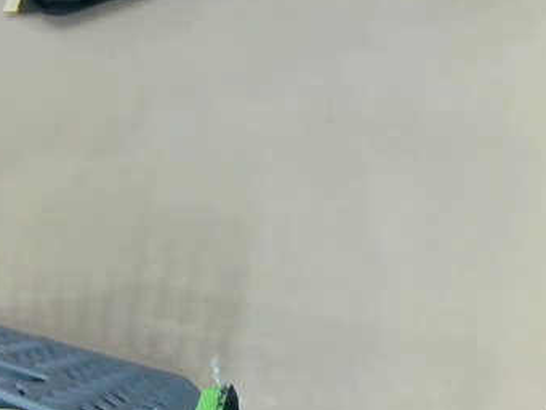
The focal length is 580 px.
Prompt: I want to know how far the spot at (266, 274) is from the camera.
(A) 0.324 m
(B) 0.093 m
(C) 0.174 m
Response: (A)

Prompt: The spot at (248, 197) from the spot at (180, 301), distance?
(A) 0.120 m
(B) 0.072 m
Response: (B)

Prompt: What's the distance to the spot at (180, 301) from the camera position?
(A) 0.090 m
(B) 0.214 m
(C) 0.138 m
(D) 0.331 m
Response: (D)

